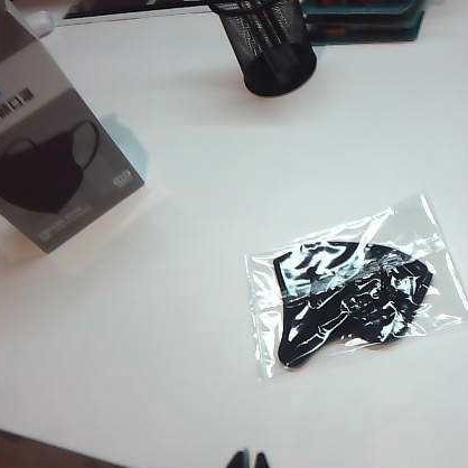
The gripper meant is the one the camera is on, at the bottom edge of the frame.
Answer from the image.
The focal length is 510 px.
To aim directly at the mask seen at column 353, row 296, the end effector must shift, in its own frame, down.
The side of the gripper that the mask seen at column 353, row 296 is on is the right.
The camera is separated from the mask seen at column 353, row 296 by 39.1 cm.
